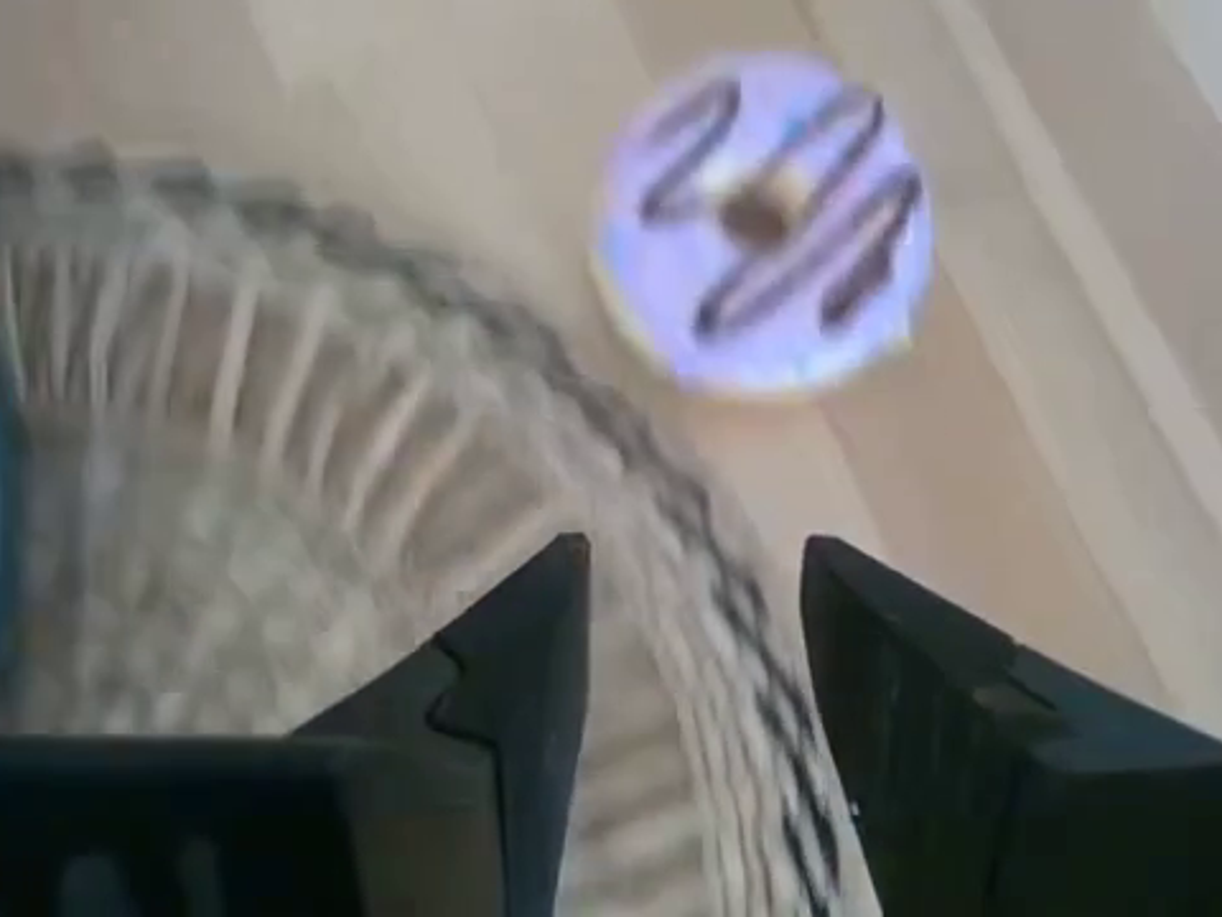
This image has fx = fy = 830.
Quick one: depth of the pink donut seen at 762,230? 19.1 cm.
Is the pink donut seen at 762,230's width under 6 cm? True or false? False.
